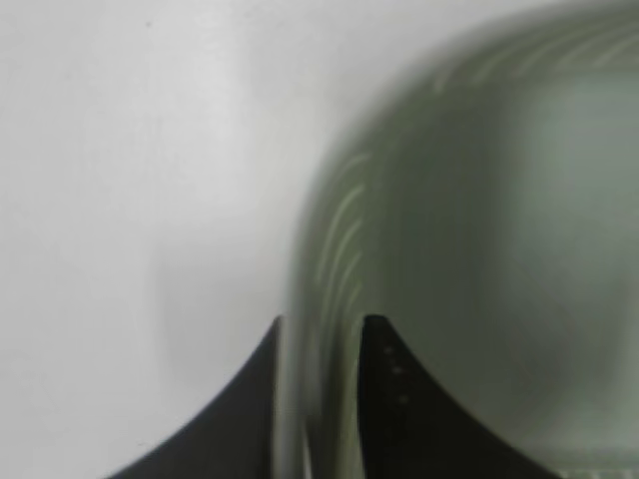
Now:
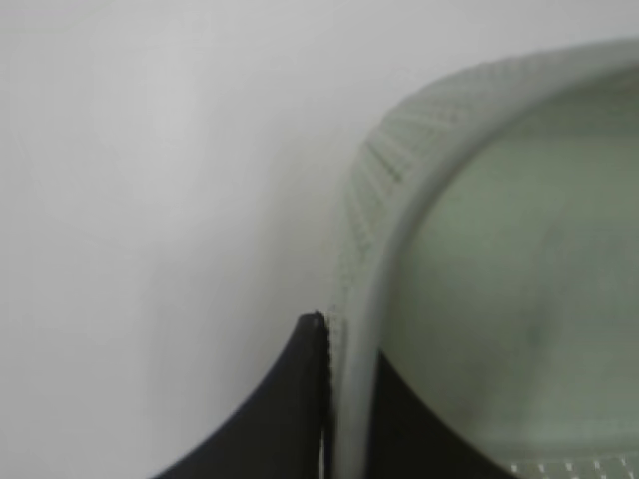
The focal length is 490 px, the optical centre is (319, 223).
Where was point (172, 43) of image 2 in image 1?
[163, 223]
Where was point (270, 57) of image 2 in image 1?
[284, 227]
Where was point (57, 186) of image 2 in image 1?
[52, 379]
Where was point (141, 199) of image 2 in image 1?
[144, 387]
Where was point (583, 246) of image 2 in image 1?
out of view
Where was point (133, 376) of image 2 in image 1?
out of view
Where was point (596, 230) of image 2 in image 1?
out of view
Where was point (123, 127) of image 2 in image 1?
[116, 316]
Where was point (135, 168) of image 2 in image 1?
[134, 357]
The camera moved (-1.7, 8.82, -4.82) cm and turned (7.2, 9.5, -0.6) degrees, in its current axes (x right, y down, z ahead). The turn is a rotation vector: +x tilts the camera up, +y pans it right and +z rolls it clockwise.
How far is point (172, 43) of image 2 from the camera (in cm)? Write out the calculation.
In image 1: (163, 223)
Lens distortion: small
With the camera's turn undone = (163, 223) rotated by (-7.2, -9.5, 0.6) degrees = (65, 285)
Shift in y = 285 - 43 = 242 px
Pixels from centre = 285 - 223 = 62 px
Depth = (focal length * move down - pixels from centre * move ahead) / shift = (490 * 8.82 - 62 * (-4.82)) / 242 = (4321.8 - (-298.84)) / 242 = 4620.64 / 242 = 19.1 cm
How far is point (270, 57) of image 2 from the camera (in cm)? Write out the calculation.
In image 1: (284, 227)
Lens distortion: small
With the camera's turn undone = (284, 227) rotated by (-7.2, -9.5, 0.6) degrees = (199, 289)
Shift in y = 289 - 57 = 232 px
Pixels from centre = 289 - 223 = 66 px
Depth = (focal length * move down - pixels from centre * move ahead) / shift = (490 * 8.82 - 66 * (-4.82)) / 232 = (4321.8 - (-318.12)) / 232 = 4639.92 / 232 = 20.0 cm
